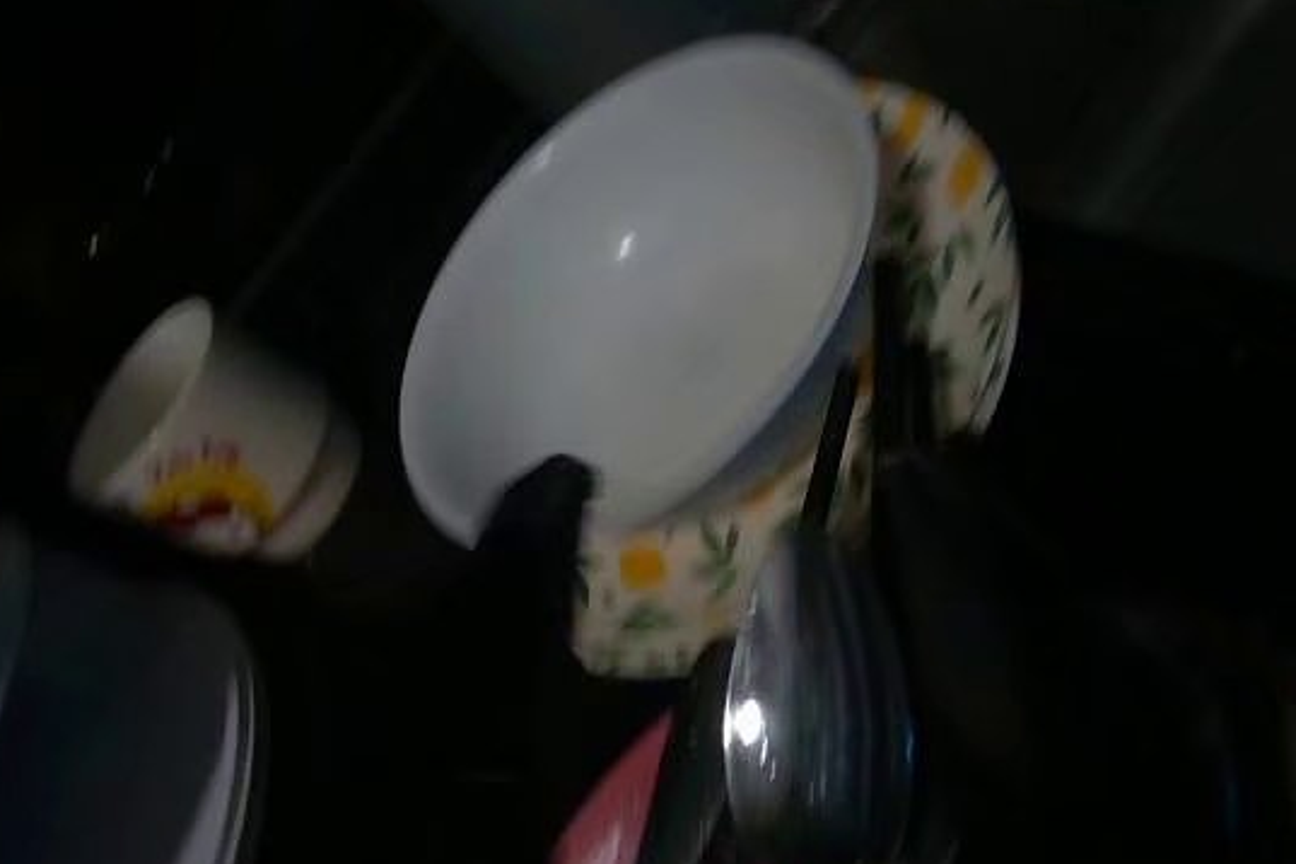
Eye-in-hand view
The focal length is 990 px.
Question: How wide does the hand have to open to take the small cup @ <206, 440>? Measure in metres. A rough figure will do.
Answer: 0.10

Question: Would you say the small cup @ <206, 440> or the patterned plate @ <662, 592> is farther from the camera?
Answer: small cup

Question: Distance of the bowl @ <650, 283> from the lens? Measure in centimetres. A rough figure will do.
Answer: 31

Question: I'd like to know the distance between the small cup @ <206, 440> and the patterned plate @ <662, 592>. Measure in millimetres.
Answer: 187

